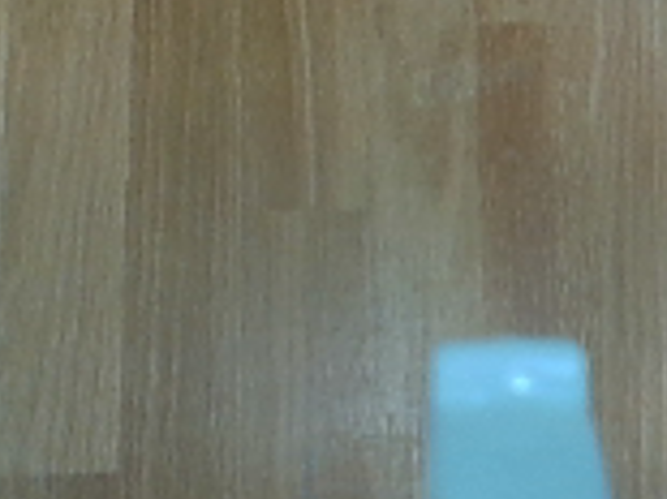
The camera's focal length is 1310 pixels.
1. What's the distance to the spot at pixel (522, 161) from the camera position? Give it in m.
around 0.309m
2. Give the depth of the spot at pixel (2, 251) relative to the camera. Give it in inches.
around 11.7in
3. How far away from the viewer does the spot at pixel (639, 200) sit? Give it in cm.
around 30.9cm
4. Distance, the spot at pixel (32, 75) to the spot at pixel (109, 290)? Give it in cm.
around 5.3cm
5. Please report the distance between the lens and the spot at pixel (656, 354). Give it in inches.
around 11.9in
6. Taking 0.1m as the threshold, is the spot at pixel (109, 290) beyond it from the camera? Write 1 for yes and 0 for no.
1
